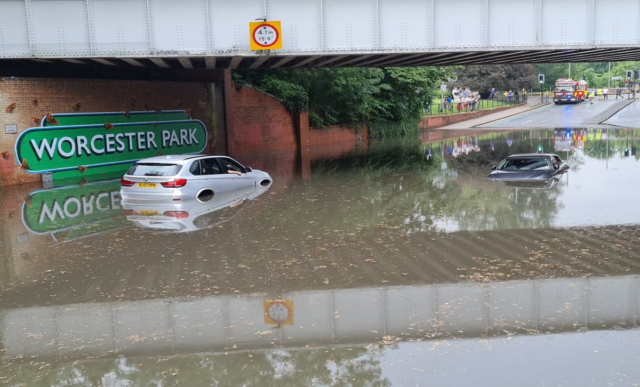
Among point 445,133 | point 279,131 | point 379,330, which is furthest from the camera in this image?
point 445,133

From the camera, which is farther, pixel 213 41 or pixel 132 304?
pixel 213 41

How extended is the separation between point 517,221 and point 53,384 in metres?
9.88

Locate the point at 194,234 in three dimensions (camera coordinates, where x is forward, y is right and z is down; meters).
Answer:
(11.98, -2.47, 0.81)

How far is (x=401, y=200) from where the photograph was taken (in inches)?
631

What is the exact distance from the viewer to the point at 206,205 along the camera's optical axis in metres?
15.6

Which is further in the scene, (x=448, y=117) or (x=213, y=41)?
(x=448, y=117)

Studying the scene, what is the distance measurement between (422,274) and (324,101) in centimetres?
3014

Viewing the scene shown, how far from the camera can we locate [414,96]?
51219 millimetres

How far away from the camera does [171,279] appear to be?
8906 mm

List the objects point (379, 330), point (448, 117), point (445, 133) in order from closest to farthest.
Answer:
point (379, 330), point (445, 133), point (448, 117)

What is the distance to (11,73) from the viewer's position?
82.3ft

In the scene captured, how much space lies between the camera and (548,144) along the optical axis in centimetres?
3691

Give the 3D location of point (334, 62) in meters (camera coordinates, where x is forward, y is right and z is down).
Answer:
(24.19, 0.56, -5.21)

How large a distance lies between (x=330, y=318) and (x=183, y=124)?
2129 cm

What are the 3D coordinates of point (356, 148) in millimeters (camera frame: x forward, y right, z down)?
(36438, 2158, -2701)

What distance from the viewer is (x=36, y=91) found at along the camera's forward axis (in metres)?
20.7

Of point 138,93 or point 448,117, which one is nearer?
point 138,93

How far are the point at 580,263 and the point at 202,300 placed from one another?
5.73 meters

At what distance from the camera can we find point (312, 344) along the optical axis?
6.38 meters

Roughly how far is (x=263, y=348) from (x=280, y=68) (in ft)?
69.9

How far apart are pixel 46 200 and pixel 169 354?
1284 centimetres

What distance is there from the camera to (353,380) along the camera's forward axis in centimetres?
551
